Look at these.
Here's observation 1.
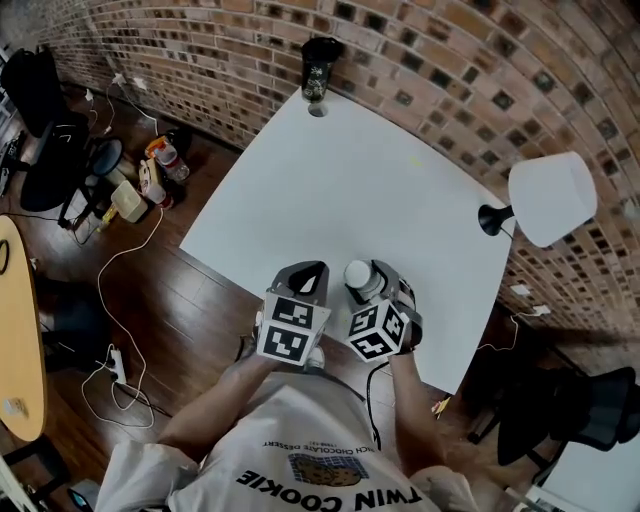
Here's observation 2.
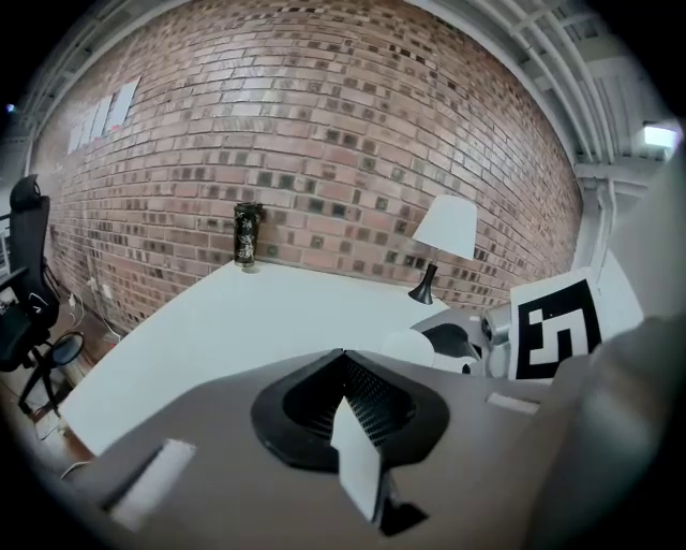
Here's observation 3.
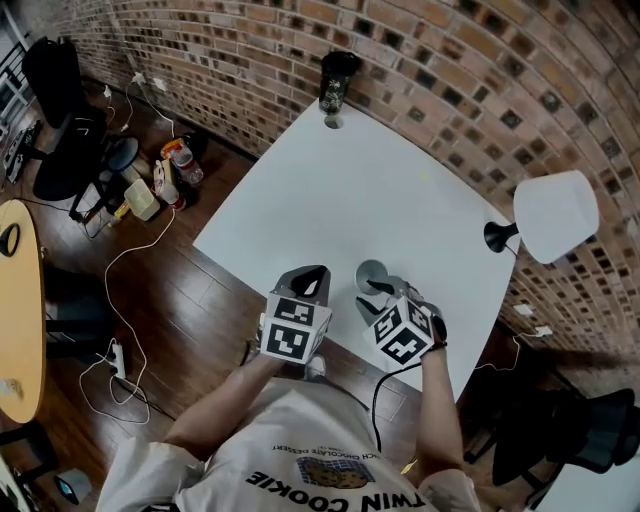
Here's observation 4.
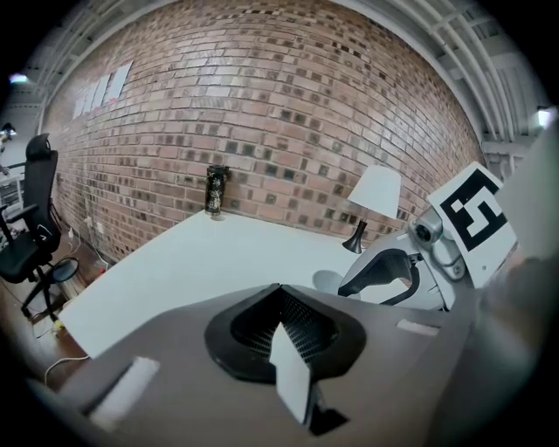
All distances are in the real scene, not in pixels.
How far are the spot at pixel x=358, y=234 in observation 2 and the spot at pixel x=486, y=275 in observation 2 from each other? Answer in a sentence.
The spot at pixel x=358, y=234 in observation 2 and the spot at pixel x=486, y=275 in observation 2 are 78.8 centimetres apart.
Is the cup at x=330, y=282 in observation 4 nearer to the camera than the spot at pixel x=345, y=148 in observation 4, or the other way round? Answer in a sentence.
Between the cup at x=330, y=282 in observation 4 and the spot at pixel x=345, y=148 in observation 4, the nearer to the camera turns out to be the cup at x=330, y=282 in observation 4.
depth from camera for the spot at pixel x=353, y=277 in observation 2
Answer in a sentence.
The z-distance from the camera to the spot at pixel x=353, y=277 in observation 2 is 63.4 centimetres.
